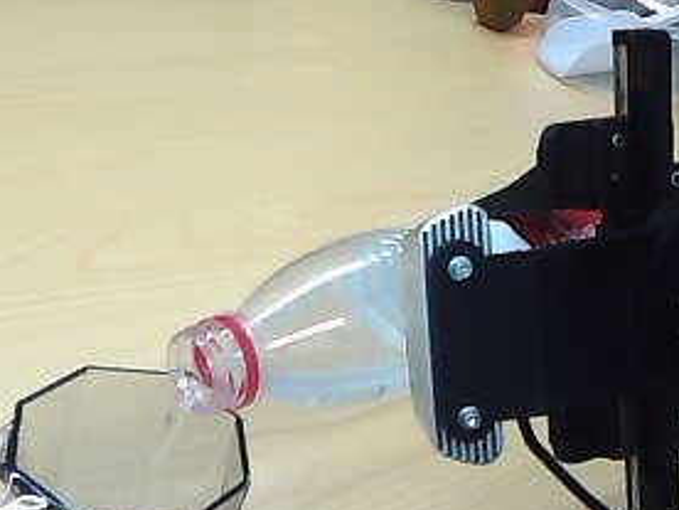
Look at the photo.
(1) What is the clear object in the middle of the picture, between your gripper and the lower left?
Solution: It is a clear plastic bottle, tilted with its open mouth to the left.
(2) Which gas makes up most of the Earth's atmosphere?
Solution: Nitrogen
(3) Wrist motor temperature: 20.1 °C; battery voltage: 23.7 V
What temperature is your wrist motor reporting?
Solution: My wrist motor is reporting 20.1 °C.
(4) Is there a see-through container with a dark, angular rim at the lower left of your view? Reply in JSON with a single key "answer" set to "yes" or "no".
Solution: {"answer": "yes"}
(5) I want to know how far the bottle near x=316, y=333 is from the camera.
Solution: about 36.4 cm
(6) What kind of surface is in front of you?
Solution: It is a light, pale wood-coloured tabletop.
